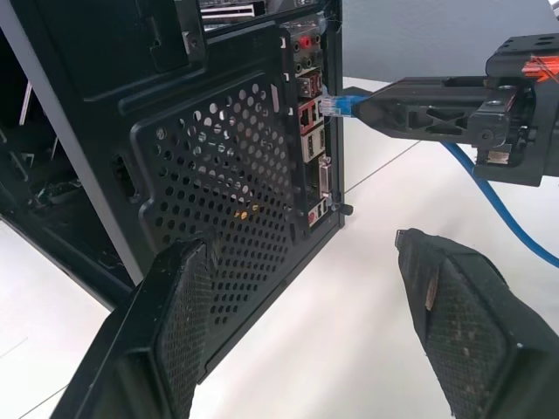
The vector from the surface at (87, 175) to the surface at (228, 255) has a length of 9.2 cm.
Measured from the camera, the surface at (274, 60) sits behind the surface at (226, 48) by 2.8 cm.
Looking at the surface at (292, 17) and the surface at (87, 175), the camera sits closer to the surface at (87, 175).
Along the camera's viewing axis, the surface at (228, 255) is 20.3 cm out.
